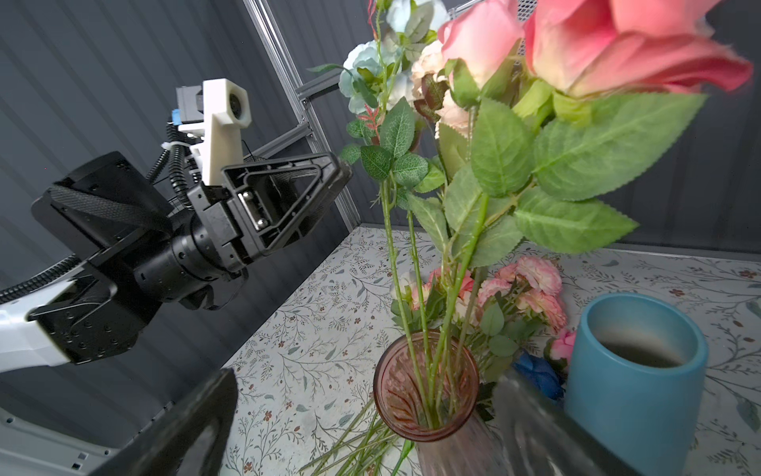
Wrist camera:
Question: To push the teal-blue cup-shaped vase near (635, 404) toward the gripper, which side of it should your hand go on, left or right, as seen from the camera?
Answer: right

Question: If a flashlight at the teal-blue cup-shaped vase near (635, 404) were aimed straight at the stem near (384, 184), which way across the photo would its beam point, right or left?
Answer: left

